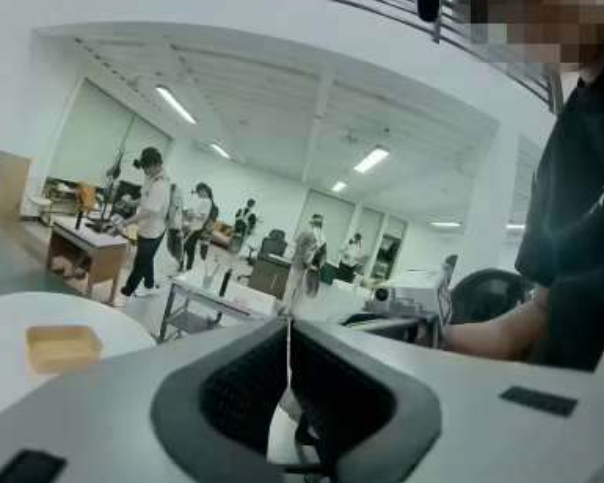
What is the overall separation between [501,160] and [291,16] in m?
2.029

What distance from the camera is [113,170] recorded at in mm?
3967

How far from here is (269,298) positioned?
74.98 inches

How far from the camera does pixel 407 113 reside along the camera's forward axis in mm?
2282

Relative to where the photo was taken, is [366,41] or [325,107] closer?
[366,41]

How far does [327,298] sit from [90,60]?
583.0cm

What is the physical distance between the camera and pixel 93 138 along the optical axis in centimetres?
333.6

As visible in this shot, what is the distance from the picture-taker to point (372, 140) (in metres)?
3.269

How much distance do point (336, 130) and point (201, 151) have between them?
336.8 cm

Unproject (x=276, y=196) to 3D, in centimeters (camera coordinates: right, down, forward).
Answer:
(-54.9, -97.8, 508.6)

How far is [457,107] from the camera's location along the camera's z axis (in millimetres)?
1543

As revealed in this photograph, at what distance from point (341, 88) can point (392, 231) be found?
369.1 cm

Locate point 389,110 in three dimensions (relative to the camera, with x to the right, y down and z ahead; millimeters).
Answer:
(1008, -1447, 2335)

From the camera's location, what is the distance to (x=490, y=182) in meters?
1.567

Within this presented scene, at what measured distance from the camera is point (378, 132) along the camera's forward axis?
2948 millimetres

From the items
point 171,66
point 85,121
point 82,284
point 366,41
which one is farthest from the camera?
point 85,121

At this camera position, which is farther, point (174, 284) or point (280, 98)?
point (280, 98)
